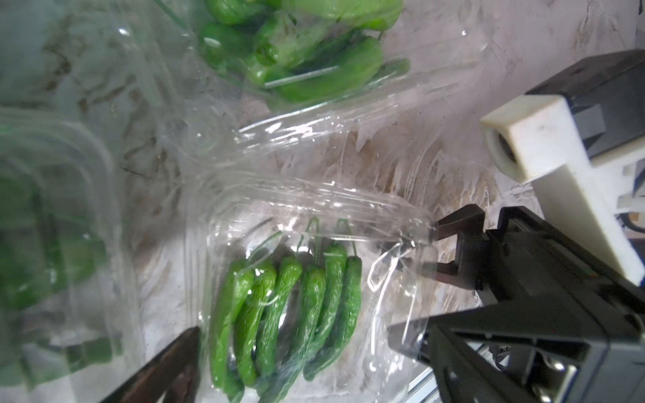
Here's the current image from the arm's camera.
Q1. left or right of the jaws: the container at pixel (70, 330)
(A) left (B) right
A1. (A) left

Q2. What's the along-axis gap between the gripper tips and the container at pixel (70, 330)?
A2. 20 millimeters.

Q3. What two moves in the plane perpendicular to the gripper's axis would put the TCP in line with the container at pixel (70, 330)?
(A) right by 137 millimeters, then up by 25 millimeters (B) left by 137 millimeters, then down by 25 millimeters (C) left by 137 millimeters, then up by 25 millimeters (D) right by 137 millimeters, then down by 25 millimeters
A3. (B) left by 137 millimeters, then down by 25 millimeters

